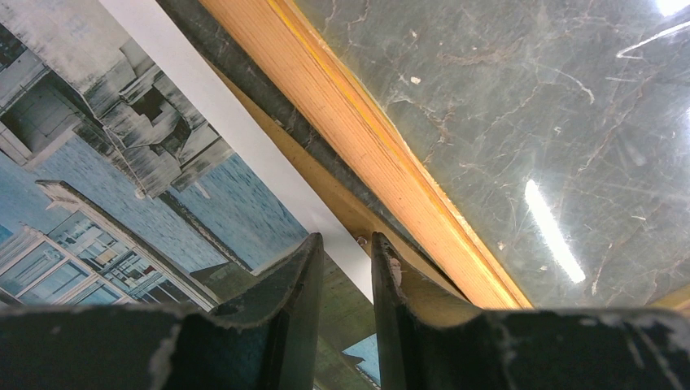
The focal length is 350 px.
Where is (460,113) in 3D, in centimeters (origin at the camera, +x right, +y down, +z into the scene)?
(4.2, -3.2, 13.6)

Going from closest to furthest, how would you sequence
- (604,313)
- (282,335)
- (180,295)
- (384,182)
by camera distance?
(604,313)
(282,335)
(384,182)
(180,295)

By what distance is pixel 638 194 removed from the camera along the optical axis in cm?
15.8

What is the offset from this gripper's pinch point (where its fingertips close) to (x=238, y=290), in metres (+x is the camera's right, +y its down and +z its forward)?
(-0.049, 0.024, 0.010)

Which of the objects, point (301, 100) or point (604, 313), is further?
point (301, 100)

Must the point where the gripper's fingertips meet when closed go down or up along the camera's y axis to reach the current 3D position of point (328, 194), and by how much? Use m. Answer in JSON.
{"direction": "up", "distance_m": 0.019}

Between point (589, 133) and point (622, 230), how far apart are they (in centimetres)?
5.8

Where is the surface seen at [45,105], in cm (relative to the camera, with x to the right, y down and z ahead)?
(-10.4, -3.1, 11.9)

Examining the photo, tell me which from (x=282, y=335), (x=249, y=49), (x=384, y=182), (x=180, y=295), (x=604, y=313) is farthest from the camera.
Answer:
(x=180, y=295)

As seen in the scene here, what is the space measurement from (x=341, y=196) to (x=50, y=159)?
10.8 cm

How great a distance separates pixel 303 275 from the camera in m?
0.095

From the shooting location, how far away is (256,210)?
14.2cm

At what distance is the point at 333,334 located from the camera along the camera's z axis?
0.576 feet

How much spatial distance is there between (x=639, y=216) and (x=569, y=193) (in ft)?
0.133

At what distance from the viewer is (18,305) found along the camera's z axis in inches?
6.08

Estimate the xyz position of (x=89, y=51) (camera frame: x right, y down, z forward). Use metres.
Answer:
(-0.085, -0.047, 0.113)

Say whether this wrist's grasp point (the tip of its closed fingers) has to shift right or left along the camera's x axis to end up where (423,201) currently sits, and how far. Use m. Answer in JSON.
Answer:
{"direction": "right", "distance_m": 0.031}

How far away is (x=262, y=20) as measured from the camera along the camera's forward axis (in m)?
0.111

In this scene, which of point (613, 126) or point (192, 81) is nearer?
point (192, 81)

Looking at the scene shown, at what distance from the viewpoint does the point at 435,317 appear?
0.214 ft

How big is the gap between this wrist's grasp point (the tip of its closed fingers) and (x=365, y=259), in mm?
15

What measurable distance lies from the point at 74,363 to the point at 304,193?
112 millimetres

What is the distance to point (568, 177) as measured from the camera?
152mm

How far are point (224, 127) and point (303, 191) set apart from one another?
0.124 ft

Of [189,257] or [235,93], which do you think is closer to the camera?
[235,93]

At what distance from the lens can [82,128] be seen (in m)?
0.123

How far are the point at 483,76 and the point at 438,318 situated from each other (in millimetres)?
99
